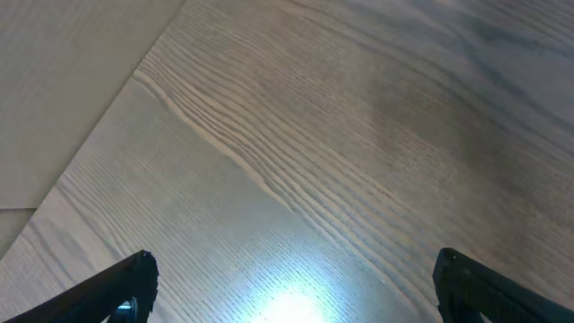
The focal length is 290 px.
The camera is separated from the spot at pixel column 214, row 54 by 38.1 centimeters.
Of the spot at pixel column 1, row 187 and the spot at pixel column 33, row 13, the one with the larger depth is the spot at pixel column 1, row 187.
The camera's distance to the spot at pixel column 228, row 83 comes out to 36.9 centimeters.
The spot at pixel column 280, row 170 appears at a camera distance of 33.3 centimeters.
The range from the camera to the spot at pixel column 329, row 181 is 31.6 centimeters.
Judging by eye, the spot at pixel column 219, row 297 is 32.8 centimeters from the camera.
